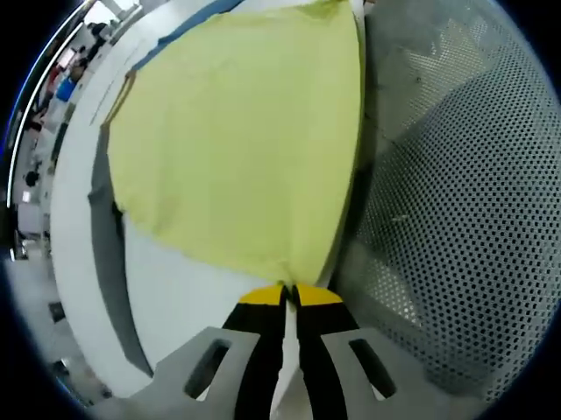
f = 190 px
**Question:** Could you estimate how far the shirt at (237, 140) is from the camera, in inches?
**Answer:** That's 5.7 in.

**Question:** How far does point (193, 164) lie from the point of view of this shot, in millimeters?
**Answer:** Estimated at 149 mm.

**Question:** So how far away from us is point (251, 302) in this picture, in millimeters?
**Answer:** 86 mm from the camera.

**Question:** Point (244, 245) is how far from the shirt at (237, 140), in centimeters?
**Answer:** Roughly 8.6 cm in a straight line.

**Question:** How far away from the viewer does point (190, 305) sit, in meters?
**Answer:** 0.140 m, roughly.

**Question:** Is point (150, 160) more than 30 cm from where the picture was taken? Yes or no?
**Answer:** no

